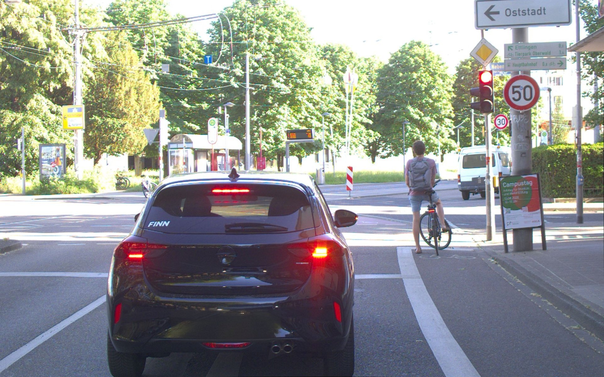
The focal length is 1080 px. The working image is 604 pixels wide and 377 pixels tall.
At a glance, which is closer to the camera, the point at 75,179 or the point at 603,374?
the point at 603,374

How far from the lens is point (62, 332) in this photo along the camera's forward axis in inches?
378

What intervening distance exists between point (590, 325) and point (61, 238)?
1330cm

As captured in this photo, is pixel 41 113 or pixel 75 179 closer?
pixel 75 179

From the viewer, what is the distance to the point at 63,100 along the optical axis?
2540 inches

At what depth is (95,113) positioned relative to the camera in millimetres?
54724

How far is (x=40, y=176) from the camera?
61.8 metres

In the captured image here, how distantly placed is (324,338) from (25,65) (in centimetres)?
5408

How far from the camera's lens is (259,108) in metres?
66.1

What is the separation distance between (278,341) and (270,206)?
93cm

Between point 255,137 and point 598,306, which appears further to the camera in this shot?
point 255,137

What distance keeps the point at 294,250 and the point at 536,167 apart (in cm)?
3236

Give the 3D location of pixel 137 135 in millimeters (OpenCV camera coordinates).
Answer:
(-9580, -2903, 63534)

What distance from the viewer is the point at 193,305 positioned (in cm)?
690

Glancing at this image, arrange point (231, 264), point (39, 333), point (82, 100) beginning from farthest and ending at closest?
point (82, 100) > point (39, 333) > point (231, 264)

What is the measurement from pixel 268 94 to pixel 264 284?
7039 cm

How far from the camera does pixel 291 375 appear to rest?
24.2ft

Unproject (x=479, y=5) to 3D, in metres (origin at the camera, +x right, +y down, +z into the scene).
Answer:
(2.92, -2.89, 17.46)

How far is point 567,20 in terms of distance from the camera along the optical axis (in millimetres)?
17275

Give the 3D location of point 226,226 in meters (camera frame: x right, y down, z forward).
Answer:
(-0.48, 0.28, 7.11)

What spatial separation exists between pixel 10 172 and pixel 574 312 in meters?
53.2

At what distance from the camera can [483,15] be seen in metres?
17.2

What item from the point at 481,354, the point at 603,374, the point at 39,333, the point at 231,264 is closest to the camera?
the point at 231,264
